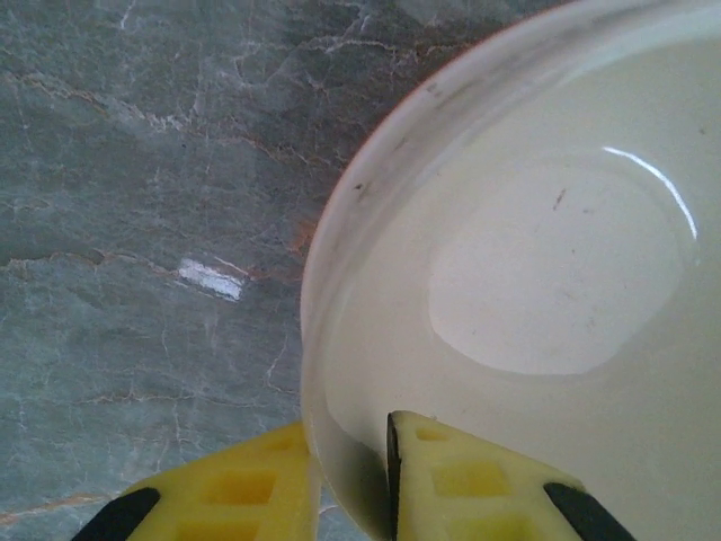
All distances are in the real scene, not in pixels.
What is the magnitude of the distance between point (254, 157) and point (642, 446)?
16.1 cm

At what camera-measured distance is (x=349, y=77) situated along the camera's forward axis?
119mm

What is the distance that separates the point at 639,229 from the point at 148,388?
17.8 cm

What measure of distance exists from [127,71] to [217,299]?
72 mm

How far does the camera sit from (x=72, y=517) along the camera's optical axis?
198mm

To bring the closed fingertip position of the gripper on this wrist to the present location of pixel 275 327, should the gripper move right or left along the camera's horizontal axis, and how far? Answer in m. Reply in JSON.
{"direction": "left", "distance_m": 0.029}

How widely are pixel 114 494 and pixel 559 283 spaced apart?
0.661 ft

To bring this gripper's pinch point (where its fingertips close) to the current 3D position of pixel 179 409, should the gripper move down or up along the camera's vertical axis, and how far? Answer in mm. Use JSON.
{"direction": "down", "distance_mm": 19}

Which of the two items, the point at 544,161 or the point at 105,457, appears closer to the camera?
the point at 544,161

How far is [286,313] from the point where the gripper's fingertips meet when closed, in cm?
6.7

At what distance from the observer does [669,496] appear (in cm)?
14.5

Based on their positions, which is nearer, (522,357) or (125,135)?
(125,135)

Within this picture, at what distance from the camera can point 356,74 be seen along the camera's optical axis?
11.9 centimetres

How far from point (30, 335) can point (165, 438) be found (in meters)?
0.063

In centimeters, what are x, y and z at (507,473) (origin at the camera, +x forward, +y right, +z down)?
(6.6, 2.3, 3.0)

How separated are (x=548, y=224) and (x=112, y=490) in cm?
20.6

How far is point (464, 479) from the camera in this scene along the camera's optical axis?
0.071m

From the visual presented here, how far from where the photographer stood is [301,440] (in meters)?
0.079

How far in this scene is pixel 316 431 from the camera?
78 millimetres

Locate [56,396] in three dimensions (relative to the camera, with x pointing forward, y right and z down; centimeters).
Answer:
(16.6, -11.3, 4.7)

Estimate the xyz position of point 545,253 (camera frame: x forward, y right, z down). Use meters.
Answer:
(0.139, 0.060, -0.006)

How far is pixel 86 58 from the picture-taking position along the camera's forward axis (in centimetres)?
11.5

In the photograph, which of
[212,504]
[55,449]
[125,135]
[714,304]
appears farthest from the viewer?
[55,449]

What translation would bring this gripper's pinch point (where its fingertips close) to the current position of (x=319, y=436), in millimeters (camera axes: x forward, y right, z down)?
(-16, -7, -6)

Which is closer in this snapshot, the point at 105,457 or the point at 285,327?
the point at 285,327

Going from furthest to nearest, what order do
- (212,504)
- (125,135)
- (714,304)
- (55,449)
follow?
(55,449)
(714,304)
(125,135)
(212,504)

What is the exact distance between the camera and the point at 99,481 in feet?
0.618
